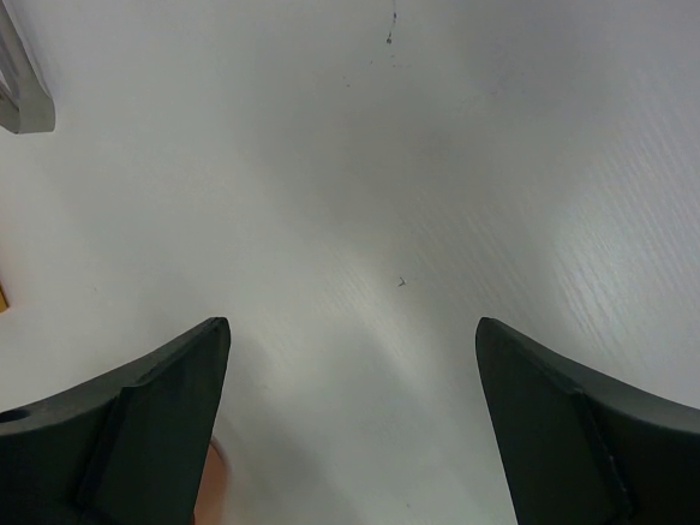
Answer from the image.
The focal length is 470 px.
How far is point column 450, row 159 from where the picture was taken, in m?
Approx. 0.230 m.
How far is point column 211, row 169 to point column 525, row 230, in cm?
Approx. 17.3 cm.
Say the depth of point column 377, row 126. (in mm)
Approx. 235 mm.
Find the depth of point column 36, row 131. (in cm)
Approx. 28.4 cm.
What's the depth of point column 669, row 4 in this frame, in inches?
Approx. 7.4 in.
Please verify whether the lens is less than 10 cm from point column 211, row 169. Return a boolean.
False
